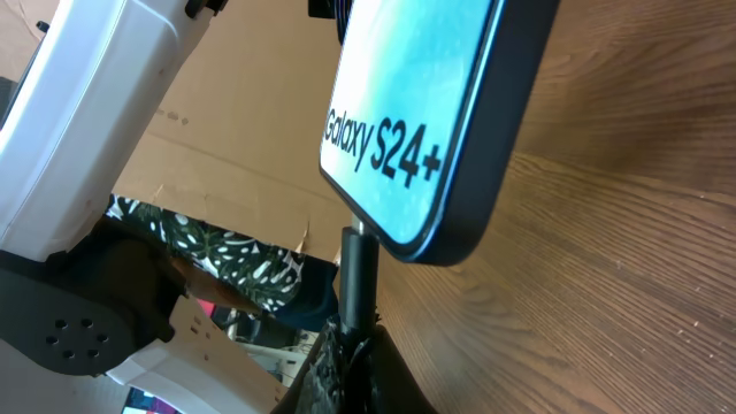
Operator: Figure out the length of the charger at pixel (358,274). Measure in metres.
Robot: 0.023
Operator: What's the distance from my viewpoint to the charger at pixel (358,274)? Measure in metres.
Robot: 0.081
